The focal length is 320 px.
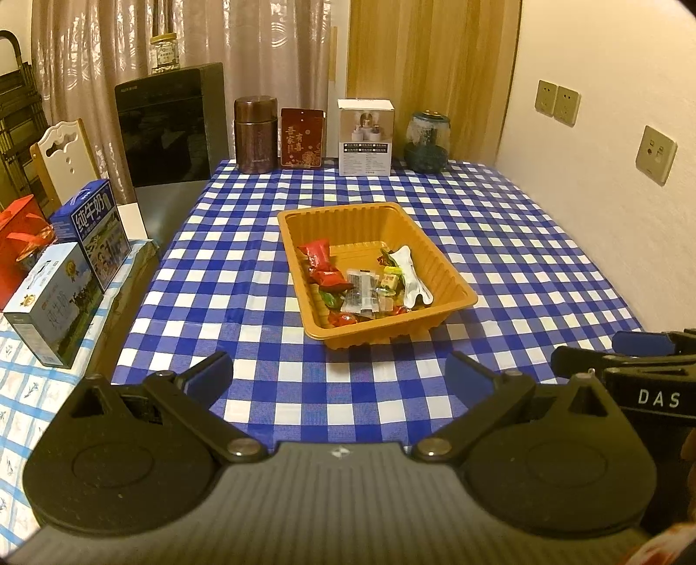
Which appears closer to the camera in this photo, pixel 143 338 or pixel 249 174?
pixel 143 338

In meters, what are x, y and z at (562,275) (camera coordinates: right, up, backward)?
(0.438, -0.001, -0.524)

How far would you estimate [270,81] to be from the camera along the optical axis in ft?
4.807

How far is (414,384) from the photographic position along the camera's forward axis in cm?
35.4

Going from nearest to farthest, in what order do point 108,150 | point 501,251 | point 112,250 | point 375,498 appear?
point 375,498, point 501,251, point 112,250, point 108,150

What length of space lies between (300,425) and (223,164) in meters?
0.770

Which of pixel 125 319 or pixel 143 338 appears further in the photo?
pixel 125 319

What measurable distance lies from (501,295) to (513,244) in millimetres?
182

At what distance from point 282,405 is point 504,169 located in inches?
37.58

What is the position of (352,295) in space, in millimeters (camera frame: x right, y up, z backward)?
(19, -28, -437)

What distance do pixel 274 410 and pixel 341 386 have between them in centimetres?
8.0

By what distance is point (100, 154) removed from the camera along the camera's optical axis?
156.5 centimetres

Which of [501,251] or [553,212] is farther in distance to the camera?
[553,212]

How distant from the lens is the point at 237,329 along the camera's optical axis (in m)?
0.405

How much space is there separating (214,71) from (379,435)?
3.692ft

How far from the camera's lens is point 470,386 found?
0.106 meters

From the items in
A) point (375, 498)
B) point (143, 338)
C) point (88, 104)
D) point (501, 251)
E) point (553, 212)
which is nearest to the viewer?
point (375, 498)

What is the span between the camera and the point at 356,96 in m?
0.797

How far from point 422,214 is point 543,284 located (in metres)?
0.295

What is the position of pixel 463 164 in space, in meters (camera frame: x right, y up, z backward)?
(0.391, 0.345, -0.926)

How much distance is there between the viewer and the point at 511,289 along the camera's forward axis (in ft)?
1.611

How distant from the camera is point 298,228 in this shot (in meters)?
0.534

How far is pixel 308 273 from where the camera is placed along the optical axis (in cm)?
50.0
